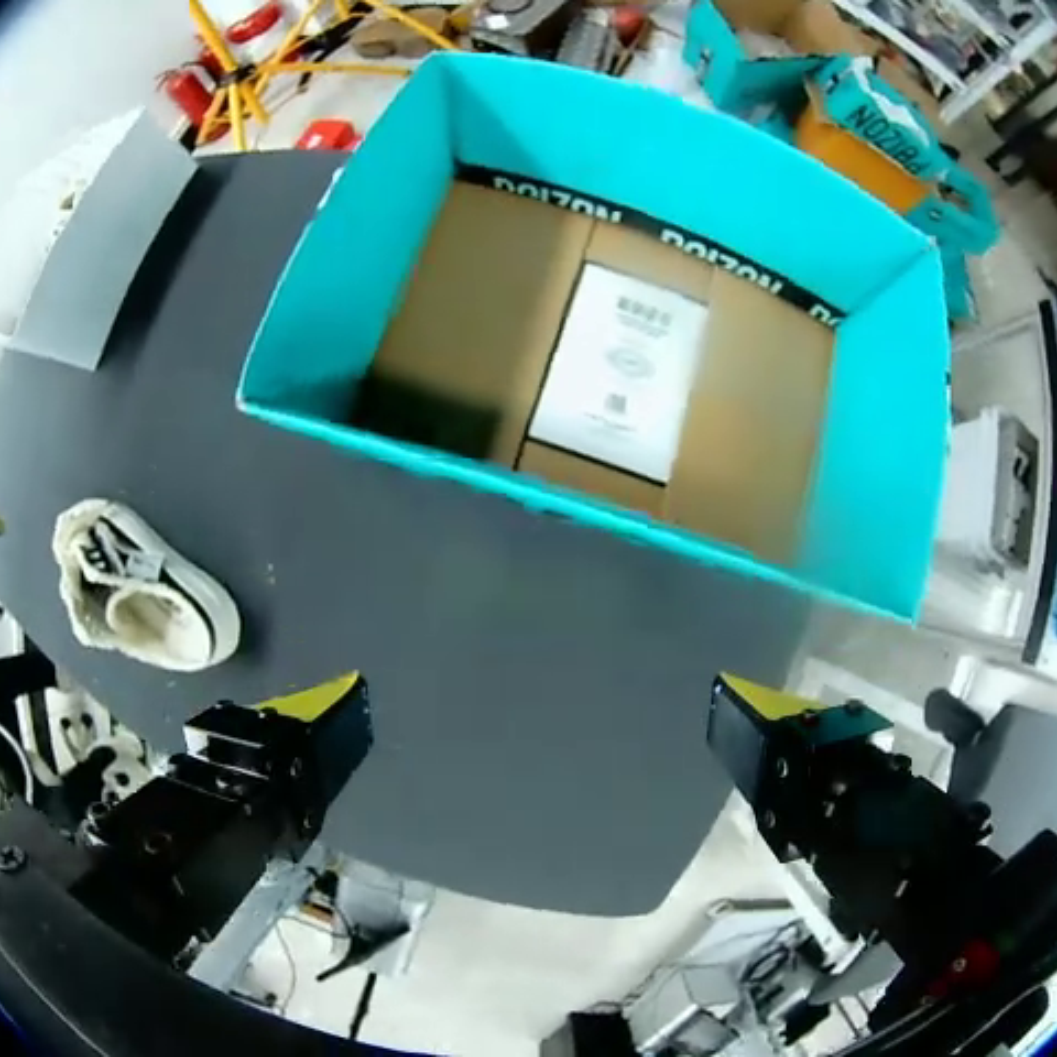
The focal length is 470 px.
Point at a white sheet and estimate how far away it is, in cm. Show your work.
Position in the image: (617, 364)
Edges: (556, 350), (688, 396)
Size in pixels = √((688 − 556)² + (396 − 350)²) = 140 px
Actual size ≈ 11.1 cm
Depth = focal length × actual size ÷ size in pixels = 470 × 11.1 ÷ 140 = 37.3 cm
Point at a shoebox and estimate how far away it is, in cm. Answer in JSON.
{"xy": [873, 485], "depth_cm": 28.1}
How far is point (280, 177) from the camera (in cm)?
33.5
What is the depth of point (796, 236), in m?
0.282
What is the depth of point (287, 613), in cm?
34.1
